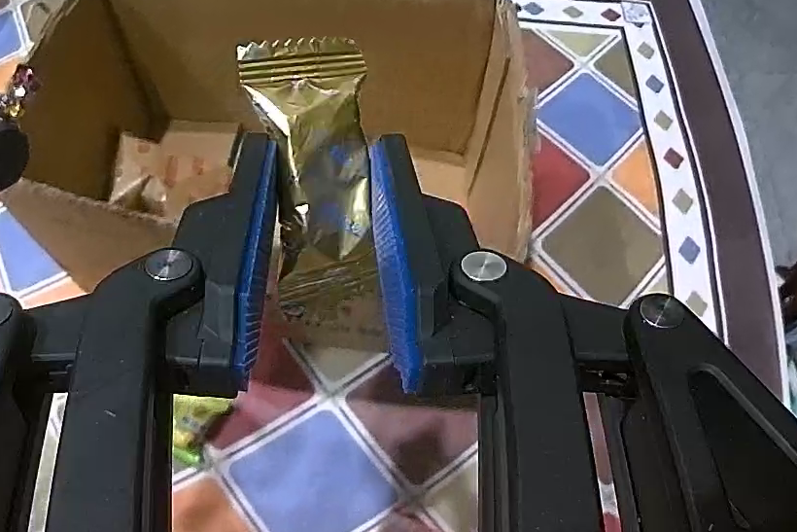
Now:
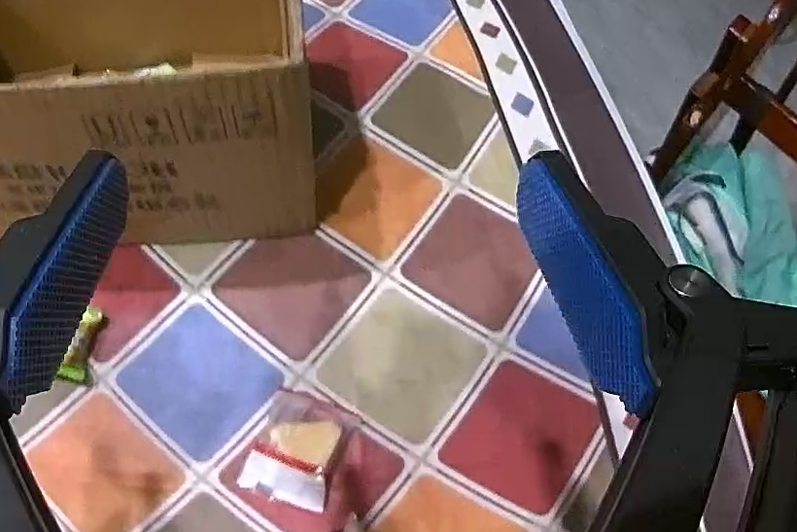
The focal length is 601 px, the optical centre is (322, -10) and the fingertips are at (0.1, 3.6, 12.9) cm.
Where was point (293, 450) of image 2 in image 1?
out of view
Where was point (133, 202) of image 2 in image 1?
[281, 305]
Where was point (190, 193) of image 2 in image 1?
[345, 302]
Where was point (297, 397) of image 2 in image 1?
[406, 518]
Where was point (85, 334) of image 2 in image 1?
[206, 421]
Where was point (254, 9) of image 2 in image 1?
[450, 109]
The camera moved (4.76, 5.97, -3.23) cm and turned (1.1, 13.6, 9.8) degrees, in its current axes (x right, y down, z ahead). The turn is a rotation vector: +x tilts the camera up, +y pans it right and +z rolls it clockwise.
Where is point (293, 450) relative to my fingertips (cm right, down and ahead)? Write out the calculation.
In image 1: out of view, so can't triangulate
Depth ≈ 21.7 cm
Right of the camera ≈ -1.4 cm
Down from the camera ≈ 21.2 cm
From the fingertips = (right, down, depth) − fingertips = (-1.4, 21.2, 21.7) − (0.1, 3.6, 12.9) = (-1.5, 17.6, 8.8) cm
If I closed now, would that point be between the fingertips? no
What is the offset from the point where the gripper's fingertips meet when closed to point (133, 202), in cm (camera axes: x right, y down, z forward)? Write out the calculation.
In image 1: (281, 305)
Lens distortion: too large to triangulate
Depth ≈ 27.7 cm
Right of the camera ≈ -9.5 cm
Down from the camera ≈ 10.6 cm
From the fingertips = (right, down, depth) − fingertips = (-9.5, 10.6, 27.7) − (0.1, 3.6, 12.9) = (-9.6, 7.0, 14.8) cm
If I closed now, would that point be between the fingertips? no
